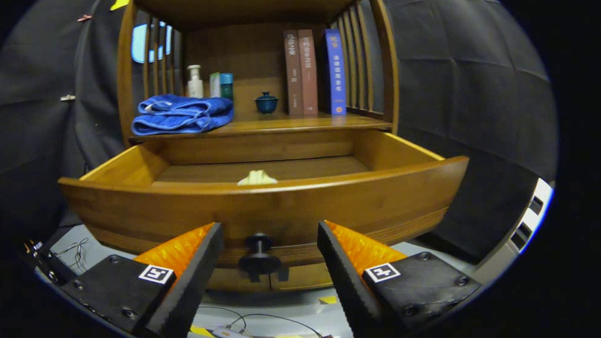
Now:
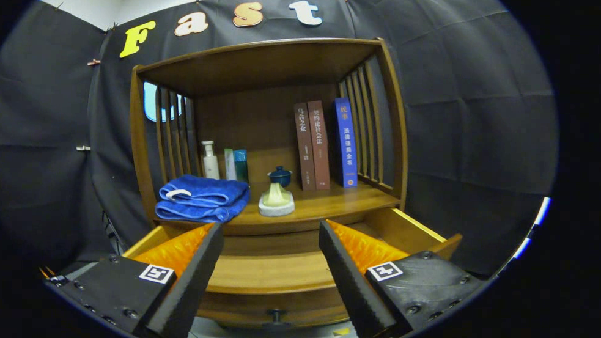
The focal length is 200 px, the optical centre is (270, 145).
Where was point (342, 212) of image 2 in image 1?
[330, 125]
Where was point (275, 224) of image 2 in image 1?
[259, 133]
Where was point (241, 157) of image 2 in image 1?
[228, 80]
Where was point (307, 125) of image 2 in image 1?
[296, 50]
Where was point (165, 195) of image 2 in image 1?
[144, 108]
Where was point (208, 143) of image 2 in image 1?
[194, 67]
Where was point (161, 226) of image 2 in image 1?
[136, 146]
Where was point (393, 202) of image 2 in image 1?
[385, 124]
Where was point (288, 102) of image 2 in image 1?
[278, 36]
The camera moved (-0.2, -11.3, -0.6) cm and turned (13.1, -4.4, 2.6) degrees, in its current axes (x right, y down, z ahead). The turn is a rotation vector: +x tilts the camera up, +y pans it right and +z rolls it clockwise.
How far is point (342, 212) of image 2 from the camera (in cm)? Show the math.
Match in image 1: (330, 125)
Lens distortion: too large to triangulate
Depth ~ 34.4 cm
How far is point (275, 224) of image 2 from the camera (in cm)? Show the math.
Match in image 1: (259, 133)
Lens distortion: too large to triangulate
Depth ~ 34.3 cm
